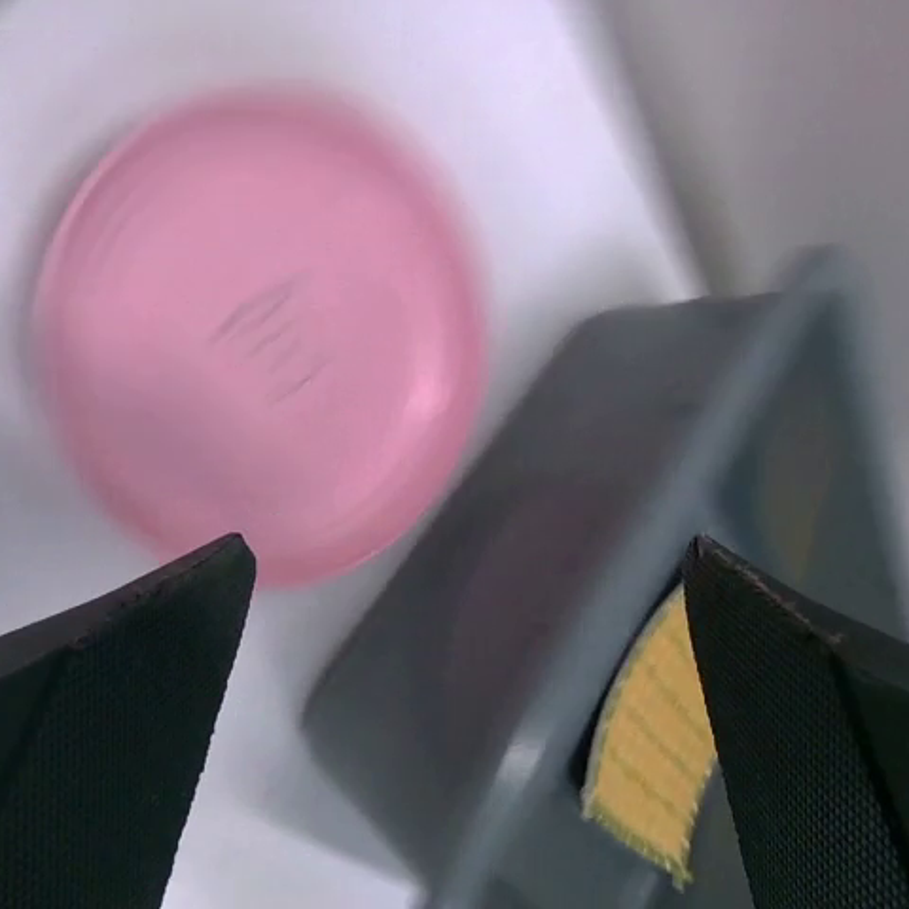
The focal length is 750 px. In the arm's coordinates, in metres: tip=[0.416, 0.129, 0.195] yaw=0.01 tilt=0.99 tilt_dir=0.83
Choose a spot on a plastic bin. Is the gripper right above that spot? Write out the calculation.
Plastic bin: pixel (712, 417)
Going straight down, the gripper lands at: (133, 428)
Error right in the picture ≈ 0.170 m
Error up in the picture ≈ 0.001 m
Picture right, in the arm's axes = (cos(yaw), sin(yaw)) = (cos(0.01), sin(0.01)) = (1.000, 0.010)
Picture up, in the arm's axes = (-sin(yaw), cos(yaw)) = (-0.010, 1.000)
Move = error right · picture right + error up · picture up = 0.170 · (1.000, 0.010) + 0.001 · (-0.010, 1.000) = (0.170, 0.003) m
New position = tip + move = (0.416, 0.129) + (0.170, 0.003) = (0.586, 0.132) m
Distance to move = √(0.170² + 0.003²) = 0.170 m
Lined up (within 0.02 m)? 0.170 ≥ 0.02, so no
